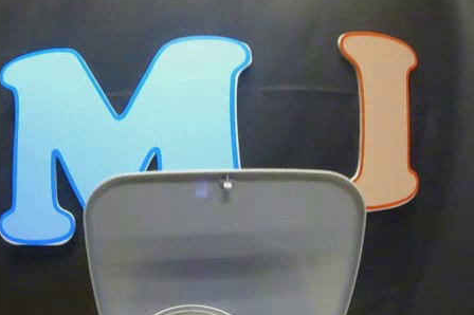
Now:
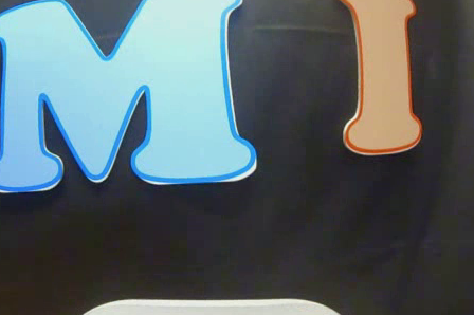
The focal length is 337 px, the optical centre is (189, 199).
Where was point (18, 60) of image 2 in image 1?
[30, 112]
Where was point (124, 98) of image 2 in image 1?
[136, 159]
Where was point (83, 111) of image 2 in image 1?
[95, 170]
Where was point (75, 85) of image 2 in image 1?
[87, 142]
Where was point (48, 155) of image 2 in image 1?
[60, 212]
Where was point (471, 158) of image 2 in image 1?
[465, 205]
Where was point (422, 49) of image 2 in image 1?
[422, 101]
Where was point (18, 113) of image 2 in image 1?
[31, 167]
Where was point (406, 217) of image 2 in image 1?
[401, 264]
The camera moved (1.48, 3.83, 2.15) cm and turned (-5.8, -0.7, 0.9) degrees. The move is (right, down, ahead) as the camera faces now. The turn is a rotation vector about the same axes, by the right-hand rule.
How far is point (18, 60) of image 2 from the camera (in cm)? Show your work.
Match in image 1: (30, 112)
Lens distortion: too large to triangulate
Estimated depth ≈ 36.6 cm
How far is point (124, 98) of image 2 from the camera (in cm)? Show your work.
Match in image 1: (136, 159)
Lens distortion: too large to triangulate
Estimated depth ≈ 37.8 cm
